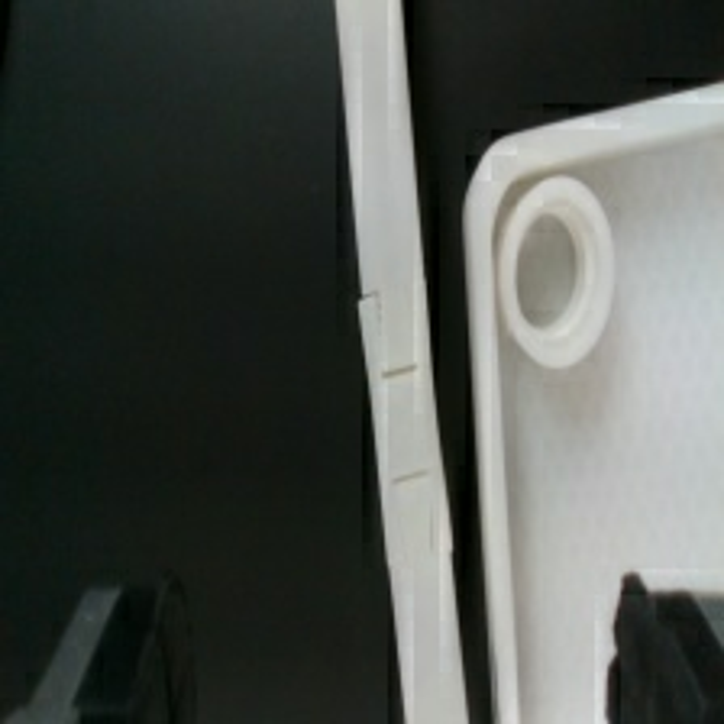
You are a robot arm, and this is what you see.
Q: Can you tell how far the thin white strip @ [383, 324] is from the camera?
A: 17 centimetres.
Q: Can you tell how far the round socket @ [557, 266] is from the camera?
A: 18 centimetres.
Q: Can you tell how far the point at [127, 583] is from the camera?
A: 21 centimetres.
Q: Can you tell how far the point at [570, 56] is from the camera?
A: 18 centimetres.
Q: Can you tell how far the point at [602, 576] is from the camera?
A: 19 centimetres.
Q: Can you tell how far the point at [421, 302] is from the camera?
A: 17 centimetres.
